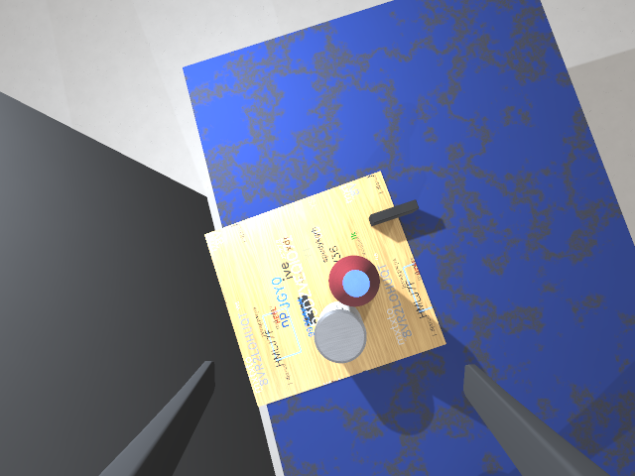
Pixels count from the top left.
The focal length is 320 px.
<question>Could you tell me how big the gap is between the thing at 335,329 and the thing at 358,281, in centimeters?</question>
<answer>1.0 centimetres</answer>
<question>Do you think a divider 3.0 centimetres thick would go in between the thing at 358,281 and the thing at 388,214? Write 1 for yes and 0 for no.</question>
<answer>1</answer>
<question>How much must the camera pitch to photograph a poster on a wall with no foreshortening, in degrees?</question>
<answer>84°</answer>
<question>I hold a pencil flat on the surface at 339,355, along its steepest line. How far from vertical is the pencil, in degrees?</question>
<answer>88°</answer>
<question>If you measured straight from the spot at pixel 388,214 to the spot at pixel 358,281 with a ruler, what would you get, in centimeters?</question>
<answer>19.1 centimetres</answer>
